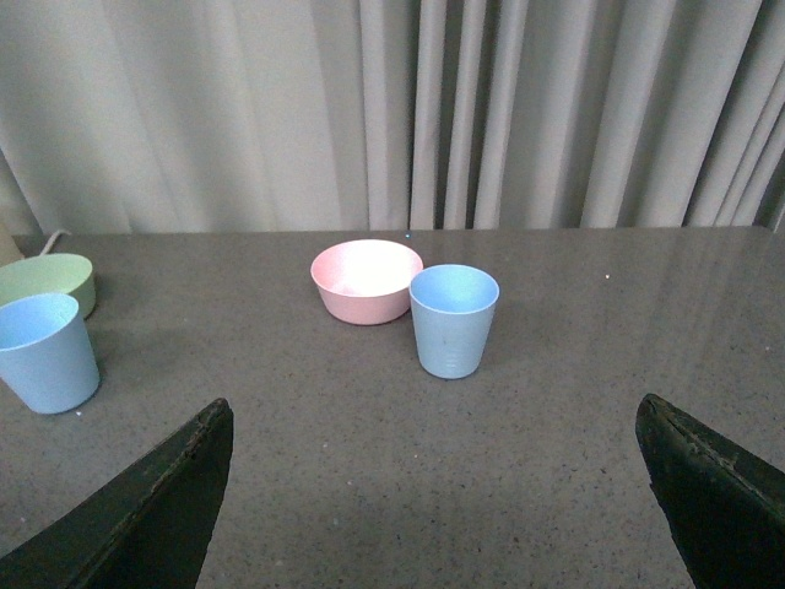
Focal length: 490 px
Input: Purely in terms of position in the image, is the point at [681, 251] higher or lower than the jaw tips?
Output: The point at [681, 251] is higher in the image.
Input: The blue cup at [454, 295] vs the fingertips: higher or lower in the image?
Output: The blue cup at [454, 295] is higher in the image.
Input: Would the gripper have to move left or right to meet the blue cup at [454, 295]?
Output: The side of the gripper that the blue cup at [454, 295] is on is the right.
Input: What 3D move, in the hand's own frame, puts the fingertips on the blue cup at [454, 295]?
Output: The fingertips will meet the blue cup at [454, 295] after a gripper-frame move of 0.049 m right, 0.156 m down and 0.325 m forward.
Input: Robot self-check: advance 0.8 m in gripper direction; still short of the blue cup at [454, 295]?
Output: No
